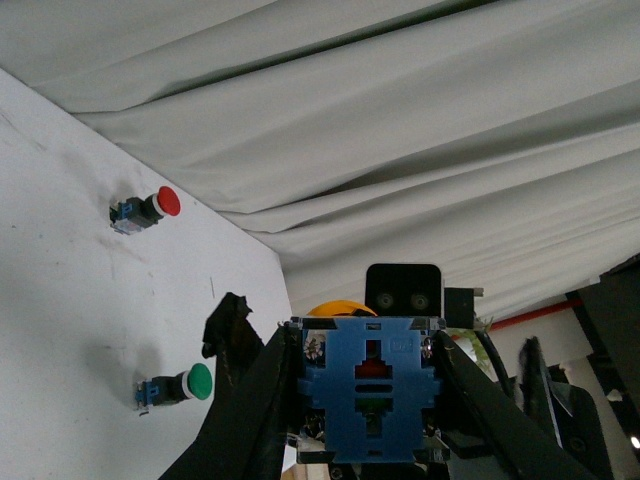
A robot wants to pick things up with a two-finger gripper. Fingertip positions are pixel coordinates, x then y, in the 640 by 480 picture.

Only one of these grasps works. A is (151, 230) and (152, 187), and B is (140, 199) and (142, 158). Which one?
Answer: A

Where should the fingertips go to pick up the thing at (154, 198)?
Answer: [[140, 186], [162, 230]]

